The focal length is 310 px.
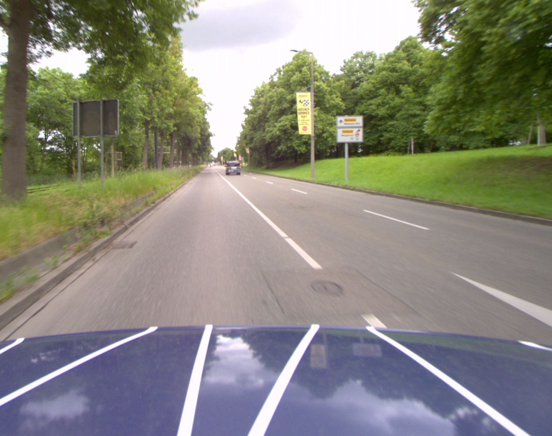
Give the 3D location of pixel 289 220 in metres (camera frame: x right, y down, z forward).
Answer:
(0.29, 0.03, 8.75)

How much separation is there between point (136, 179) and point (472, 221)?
12095 millimetres

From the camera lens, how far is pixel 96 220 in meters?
6.15

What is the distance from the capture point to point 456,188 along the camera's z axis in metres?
15.0

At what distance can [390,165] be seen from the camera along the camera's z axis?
2442 cm

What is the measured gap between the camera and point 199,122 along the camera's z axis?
38.5 m

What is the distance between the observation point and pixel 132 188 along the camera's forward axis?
34.5 feet

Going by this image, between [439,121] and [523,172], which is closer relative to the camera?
[523,172]

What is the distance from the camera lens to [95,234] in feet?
20.0

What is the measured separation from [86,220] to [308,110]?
2456 cm

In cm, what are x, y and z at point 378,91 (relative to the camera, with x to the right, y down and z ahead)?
(1543, -1991, 5112)

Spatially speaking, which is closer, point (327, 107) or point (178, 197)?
point (178, 197)

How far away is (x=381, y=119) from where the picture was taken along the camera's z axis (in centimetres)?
5049

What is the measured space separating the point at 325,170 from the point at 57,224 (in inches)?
1140

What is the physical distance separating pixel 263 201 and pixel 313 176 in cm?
1551

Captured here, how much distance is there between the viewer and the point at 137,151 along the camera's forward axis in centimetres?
6759

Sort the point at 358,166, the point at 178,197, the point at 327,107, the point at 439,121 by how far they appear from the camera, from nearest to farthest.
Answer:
the point at 178,197
the point at 439,121
the point at 358,166
the point at 327,107

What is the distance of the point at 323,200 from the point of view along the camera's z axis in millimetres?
12988

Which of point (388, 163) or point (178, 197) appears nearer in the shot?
point (178, 197)

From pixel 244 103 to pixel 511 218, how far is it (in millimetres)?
55744

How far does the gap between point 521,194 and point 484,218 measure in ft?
10.6

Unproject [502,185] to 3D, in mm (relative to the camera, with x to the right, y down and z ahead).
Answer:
(8399, -1407, 14125)

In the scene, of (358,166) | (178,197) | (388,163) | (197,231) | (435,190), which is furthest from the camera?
(358,166)
